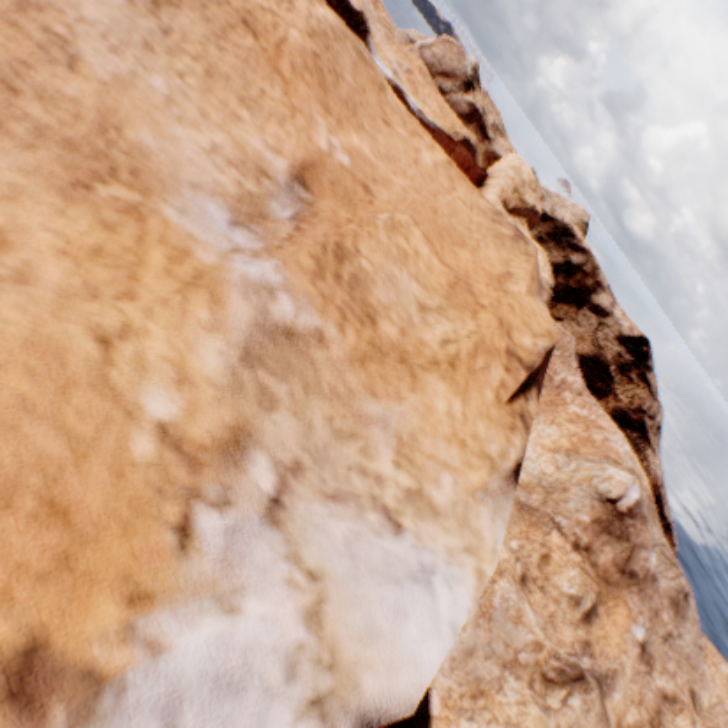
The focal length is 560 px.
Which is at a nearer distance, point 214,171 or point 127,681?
point 127,681

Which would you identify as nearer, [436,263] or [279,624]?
[279,624]

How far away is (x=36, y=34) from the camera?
489cm

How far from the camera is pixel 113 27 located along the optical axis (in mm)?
5582

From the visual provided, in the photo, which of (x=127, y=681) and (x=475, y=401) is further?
(x=475, y=401)

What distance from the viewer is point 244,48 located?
22.0 ft

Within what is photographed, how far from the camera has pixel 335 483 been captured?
461cm

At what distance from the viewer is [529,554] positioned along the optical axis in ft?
65.8

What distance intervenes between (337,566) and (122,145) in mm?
3952

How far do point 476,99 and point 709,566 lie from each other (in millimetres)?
59692

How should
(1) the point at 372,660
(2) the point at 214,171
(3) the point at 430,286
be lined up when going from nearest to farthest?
(1) the point at 372,660 < (2) the point at 214,171 < (3) the point at 430,286

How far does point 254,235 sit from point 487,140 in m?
51.4

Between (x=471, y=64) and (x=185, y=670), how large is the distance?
59.1 m

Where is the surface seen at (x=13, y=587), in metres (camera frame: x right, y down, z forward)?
(-1.47, 0.94, 2.26)

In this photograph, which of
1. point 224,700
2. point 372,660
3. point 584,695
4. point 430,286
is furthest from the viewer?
point 584,695

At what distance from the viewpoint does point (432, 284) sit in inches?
292

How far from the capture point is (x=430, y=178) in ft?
29.0

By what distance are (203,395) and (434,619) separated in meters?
2.44

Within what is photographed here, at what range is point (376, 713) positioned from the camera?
135 inches

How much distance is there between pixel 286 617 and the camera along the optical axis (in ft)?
10.9

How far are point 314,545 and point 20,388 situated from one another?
2139 mm

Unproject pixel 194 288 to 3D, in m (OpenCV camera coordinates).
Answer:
(-1.35, -0.59, 4.48)

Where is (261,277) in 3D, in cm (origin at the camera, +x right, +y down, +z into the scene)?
(-92, -77, 510)
